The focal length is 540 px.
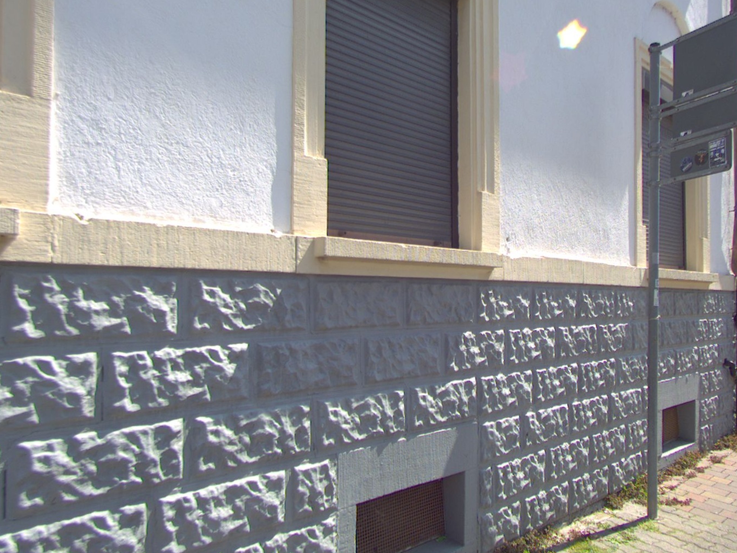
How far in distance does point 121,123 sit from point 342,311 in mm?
1042

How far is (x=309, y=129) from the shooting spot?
220cm

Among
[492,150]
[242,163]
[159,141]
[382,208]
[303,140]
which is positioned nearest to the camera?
[159,141]

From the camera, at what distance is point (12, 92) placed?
1.57m

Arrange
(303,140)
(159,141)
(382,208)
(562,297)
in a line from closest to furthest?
(159,141) < (303,140) < (382,208) < (562,297)

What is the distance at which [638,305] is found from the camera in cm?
398

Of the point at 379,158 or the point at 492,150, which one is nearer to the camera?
the point at 379,158

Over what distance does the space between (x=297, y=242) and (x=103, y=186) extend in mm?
708

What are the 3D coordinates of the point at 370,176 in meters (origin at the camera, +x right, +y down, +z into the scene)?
(0.01, -0.46, 2.58)

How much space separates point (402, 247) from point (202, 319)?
962 millimetres

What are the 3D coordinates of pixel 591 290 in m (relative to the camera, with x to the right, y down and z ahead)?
(1.48, 0.09, 3.59)

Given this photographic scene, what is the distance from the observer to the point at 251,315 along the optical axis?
2001 millimetres

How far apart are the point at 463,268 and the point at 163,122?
1.55 m

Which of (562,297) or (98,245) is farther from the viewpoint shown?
(562,297)

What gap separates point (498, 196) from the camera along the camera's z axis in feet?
9.95

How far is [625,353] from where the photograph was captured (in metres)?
3.83

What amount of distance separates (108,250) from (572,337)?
8.94ft

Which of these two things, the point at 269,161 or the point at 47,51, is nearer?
the point at 47,51

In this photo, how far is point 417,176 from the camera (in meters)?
2.78

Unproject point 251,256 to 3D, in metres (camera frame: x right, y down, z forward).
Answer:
(-0.43, -0.07, 1.99)

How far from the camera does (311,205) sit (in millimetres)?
2201

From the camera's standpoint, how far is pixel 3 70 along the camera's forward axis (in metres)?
1.58

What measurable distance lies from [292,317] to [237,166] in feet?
1.93
